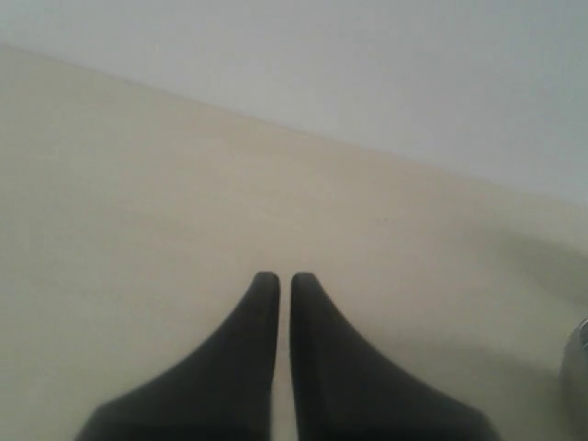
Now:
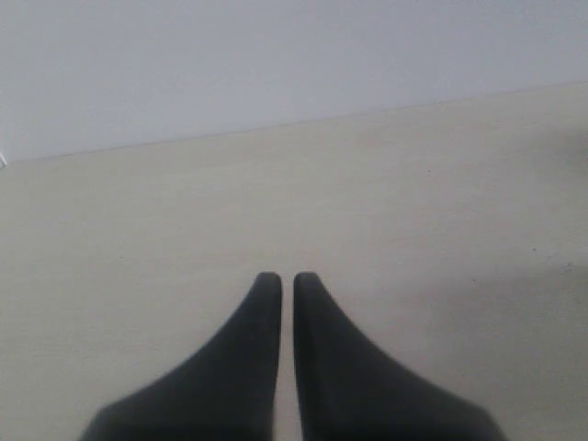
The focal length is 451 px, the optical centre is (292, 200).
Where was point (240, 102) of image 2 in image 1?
[236, 85]
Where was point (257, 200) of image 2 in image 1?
[223, 185]
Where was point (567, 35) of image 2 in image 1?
[544, 141]
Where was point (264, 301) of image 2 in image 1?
on the gripper
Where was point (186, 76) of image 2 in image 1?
[193, 39]
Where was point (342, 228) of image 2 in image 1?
[296, 241]
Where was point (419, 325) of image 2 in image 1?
hidden
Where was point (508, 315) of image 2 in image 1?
[423, 373]
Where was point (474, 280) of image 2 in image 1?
[402, 331]
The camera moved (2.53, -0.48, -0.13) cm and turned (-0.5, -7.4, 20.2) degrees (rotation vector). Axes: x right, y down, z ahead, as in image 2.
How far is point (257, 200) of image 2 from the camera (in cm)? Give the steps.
Match in image 1: (223, 185)
Lens distortion: small
With the camera's turn undone = (223, 185) rotated by (0.5, 7.4, -20.2) degrees = (279, 196)
Shift in x = 279 − 257 = 22 px
Pixels from centre = 279 − 292 = -13 px
Depth = (focal length × move right − pixels from centre × move ahead) / shift = (451 × 2.53 − (-13) × (-0.13)) / 22 = (1141.03 − 1.69) / 22 = 1139.34 / 22 = 51.8 cm
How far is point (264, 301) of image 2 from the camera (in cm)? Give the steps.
Match in image 1: it moves with the camera, so can't triangulate
Estimated depth ≈ 9.6 cm
